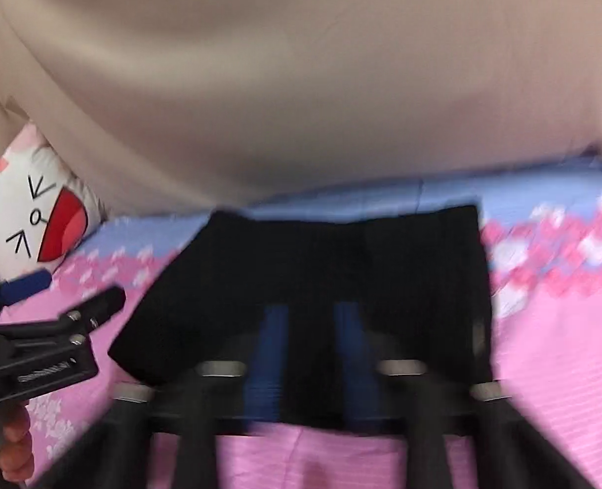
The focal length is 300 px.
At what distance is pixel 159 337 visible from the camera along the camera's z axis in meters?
0.224

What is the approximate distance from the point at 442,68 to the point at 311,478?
0.318m

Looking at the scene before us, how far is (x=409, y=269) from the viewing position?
202 mm

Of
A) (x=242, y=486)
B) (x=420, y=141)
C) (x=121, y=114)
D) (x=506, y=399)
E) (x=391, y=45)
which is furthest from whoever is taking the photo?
(x=121, y=114)

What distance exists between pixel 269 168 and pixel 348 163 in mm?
97

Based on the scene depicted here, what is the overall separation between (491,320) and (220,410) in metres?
0.151

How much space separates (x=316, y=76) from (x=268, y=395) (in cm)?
24.5

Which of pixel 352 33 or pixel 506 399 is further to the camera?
pixel 352 33

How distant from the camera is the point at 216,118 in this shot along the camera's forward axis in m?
0.295

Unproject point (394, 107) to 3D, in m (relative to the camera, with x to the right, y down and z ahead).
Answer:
(0.083, -0.122, 0.245)

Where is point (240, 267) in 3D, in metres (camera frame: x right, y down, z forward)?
(-0.053, 0.020, 0.265)

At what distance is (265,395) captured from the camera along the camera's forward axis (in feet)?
0.245

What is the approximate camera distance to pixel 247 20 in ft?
0.676

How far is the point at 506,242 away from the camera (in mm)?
255

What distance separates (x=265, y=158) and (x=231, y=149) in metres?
0.042

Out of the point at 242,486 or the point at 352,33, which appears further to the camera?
the point at 352,33

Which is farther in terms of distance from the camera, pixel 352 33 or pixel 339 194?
pixel 339 194

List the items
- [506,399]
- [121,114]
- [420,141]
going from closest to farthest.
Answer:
[506,399] → [420,141] → [121,114]

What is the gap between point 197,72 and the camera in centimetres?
25.0

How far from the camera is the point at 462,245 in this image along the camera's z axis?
0.194 meters

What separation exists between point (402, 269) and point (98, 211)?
2.343 feet

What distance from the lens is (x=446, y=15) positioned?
168 millimetres

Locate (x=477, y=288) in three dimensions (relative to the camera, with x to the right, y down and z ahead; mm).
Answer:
(108, 28, 165)
